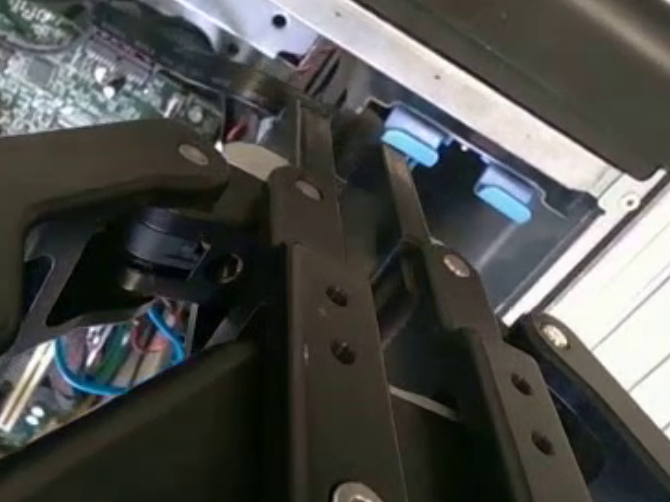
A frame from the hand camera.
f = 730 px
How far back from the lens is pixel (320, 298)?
Looks like 3.7 inches.
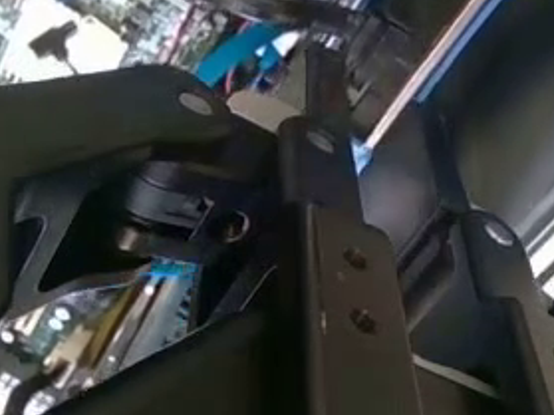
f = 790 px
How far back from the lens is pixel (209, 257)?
Looks like 4.5 inches.
